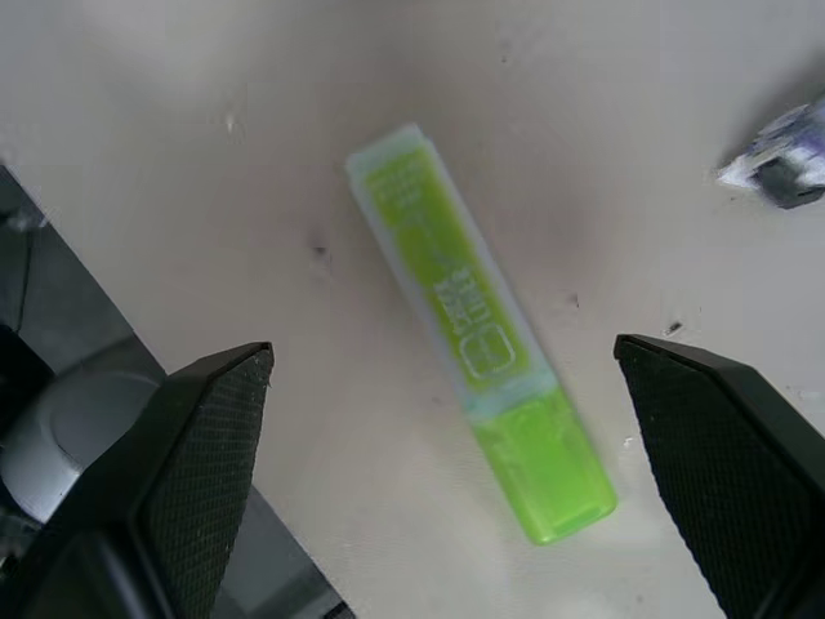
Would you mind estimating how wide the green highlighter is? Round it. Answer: 1 inch
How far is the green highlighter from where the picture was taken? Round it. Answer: 5 inches
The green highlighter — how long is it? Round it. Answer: 5 inches
